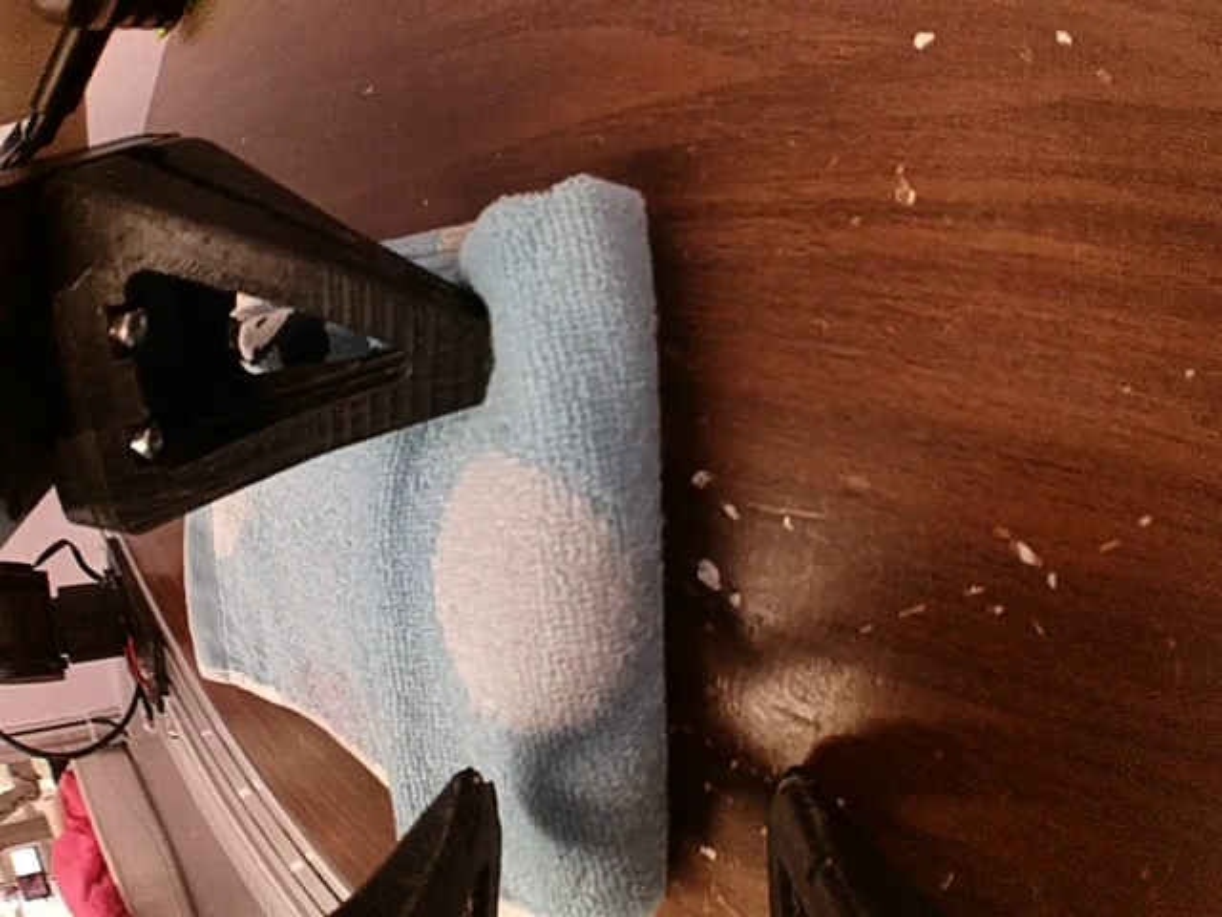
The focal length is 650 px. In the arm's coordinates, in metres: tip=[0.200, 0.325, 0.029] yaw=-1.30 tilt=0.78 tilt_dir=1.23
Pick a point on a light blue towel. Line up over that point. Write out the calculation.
Light blue towel: pixel (440, 587)
Spot straight below the gripper: (647, 791)
Gap right in the image ≈ -0.042 m
Gap up in the image ≈ 0.031 m
Image right, in the arm's axes = (cos(yaw), sin(yaw)) = (cos(-1.30), sin(-1.30)) = (0.267, -0.964)
Image up, in the arm's axes = (-sin(yaw), cos(yaw)) = (0.964, 0.267)
Move = gap right × image right + gap up × image up = -0.042 × (0.267, -0.964) + 0.031 × (0.964, 0.267) = (0.019, 0.049) m
Goal = tip + move = (0.200, 0.325) + (0.019, 0.049) = (0.219, 0.374) m
Distance to move = √(0.019² + 0.049²) = 0.053 m
Already lined up (within 0.02 m)? 0.053 ≥ 0.02, so no
